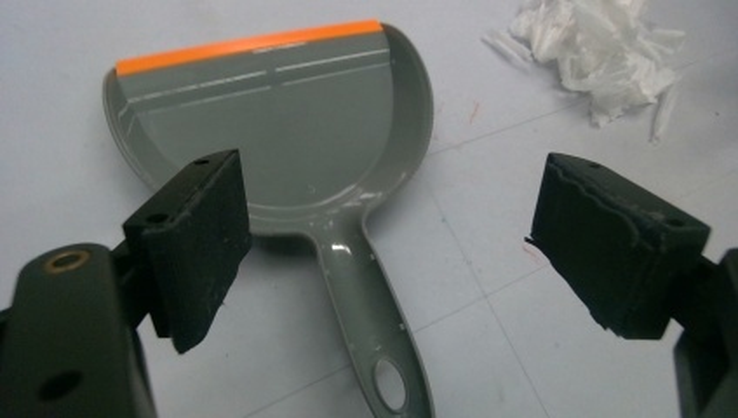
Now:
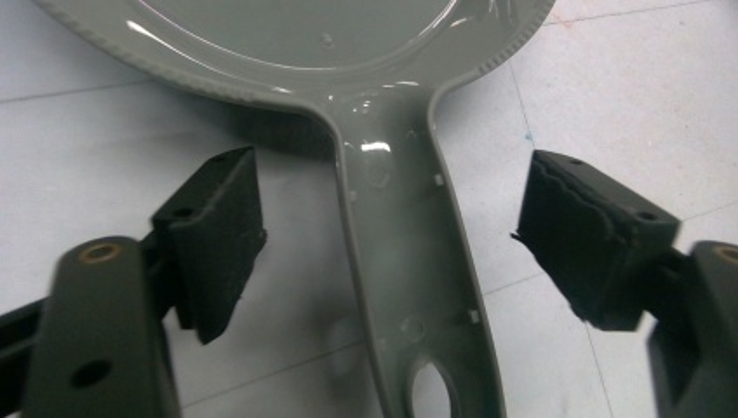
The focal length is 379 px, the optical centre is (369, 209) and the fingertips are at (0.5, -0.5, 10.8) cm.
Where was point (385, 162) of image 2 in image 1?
[346, 253]
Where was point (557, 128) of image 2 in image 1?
[462, 210]
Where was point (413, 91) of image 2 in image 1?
[356, 209]
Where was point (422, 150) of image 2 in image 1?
[363, 242]
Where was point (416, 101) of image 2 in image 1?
[357, 215]
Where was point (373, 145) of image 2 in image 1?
[338, 246]
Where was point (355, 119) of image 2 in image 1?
[326, 233]
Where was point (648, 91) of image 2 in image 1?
[521, 176]
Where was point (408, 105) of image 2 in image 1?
[353, 218]
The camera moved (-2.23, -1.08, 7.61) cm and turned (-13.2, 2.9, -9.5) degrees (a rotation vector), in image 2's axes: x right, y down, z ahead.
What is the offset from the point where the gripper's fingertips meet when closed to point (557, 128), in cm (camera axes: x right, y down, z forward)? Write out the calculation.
In image 1: (462, 210)
Lens distortion: small
Without the rotation = (462, 210) rotated by (13.2, -2.9, 9.5) degrees = (450, 136)
Shift in x = 450 - 557 = -107 px
Pixels from centre = 450 - 369 = 81 px
Depth = (focal length × move right - pixels from centre × move ahead) / shift = (379 × (-2.23) - 81 × 7.61) / (-107) = (-845.17 - 616.41) / (-107) = -1461.58 / (-107) = 13.7 cm
Right of the camera = (x - centre x) × depth / focal length = (557 - 369) × 13.7 / 379 = 6.8 cm
Down from the camera = (y - centre y) × depth / focal length = (128 - 209) × 13.7 / 379 = -2.9 cm
Offset = (right, down, depth) - fingertips = (6.8, -2.9, 13.7) - (0.5, -0.5, 10.8) = (6.3, -2.4, 2.9) cm
Between the fingers? no
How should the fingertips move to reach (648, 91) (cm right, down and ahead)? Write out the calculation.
In image 1: (521, 176)
Lens distortion: small
Without the rotation = (521, 176) rotated by (13.2, -2.9, 9.5) degrees = (515, 112)
Shift in x = 515 - 648 = -133 px
Pixels from centre = 515 - 369 = 146 px
Depth = (focal length × move right - pixels from centre × move ahead) / shift = (379 × (-2.23) - 146 × 7.61) / (-133) = (-845.17 - 1111.06) / (-133) = -1956.23 / (-133) = 14.7 cm
Right of the camera ≈ 11.0 cm
Down from the camera ≈ -4.6 cm
Offset = (right, down, depth) - fingertips = (11.0, -4.6, 14.7) - (0.5, -0.5, 10.8) = (10.5, -4.1, 3.9) cm
Between the fingers? no
